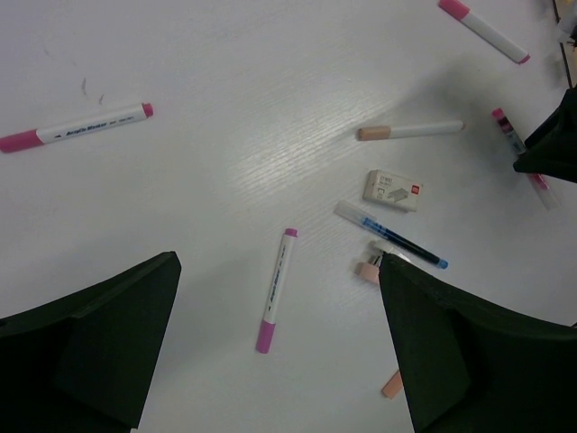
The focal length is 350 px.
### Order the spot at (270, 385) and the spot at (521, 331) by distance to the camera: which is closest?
The spot at (521, 331).

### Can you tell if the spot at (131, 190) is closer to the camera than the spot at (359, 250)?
Yes.

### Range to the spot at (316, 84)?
Roughly 13.7 inches.

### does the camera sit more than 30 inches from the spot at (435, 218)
No.

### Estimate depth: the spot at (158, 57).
Roughly 12.3 inches.

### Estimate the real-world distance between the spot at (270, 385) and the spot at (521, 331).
Roughly 12.8 inches.

